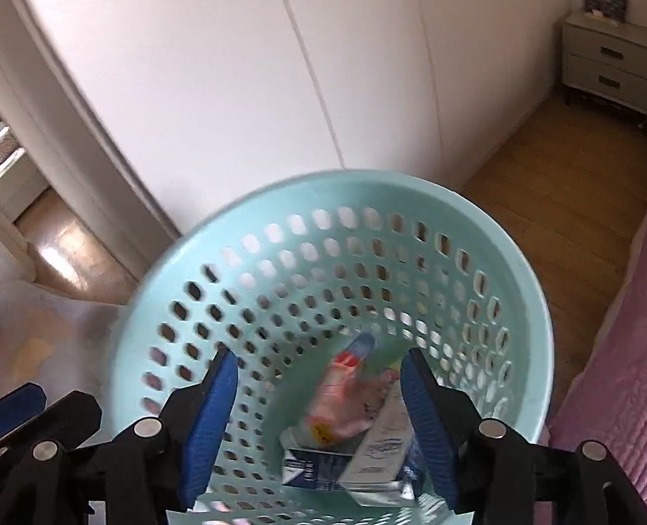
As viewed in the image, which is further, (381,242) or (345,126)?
(345,126)

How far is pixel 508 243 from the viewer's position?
0.179 m

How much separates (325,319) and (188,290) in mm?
143

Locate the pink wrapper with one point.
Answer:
(338, 407)

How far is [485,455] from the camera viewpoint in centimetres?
6.6

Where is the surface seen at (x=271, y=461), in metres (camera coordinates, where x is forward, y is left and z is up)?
(0.307, 0.049, -0.187)

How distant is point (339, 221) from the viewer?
283 millimetres

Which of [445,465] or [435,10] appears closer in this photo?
[445,465]

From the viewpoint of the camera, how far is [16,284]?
302 mm

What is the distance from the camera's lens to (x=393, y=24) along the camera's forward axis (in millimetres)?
661

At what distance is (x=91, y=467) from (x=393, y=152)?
883mm

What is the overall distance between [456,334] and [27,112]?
1.105 metres

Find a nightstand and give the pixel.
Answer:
(612, 59)

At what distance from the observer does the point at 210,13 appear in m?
0.427

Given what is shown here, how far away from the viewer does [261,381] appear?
1.121ft

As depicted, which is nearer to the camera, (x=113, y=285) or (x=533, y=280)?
(x=533, y=280)

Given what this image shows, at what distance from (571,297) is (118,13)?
1.122 metres

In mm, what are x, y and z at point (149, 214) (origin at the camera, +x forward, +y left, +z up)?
(569, 294, 82)

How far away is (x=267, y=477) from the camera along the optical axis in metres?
0.288
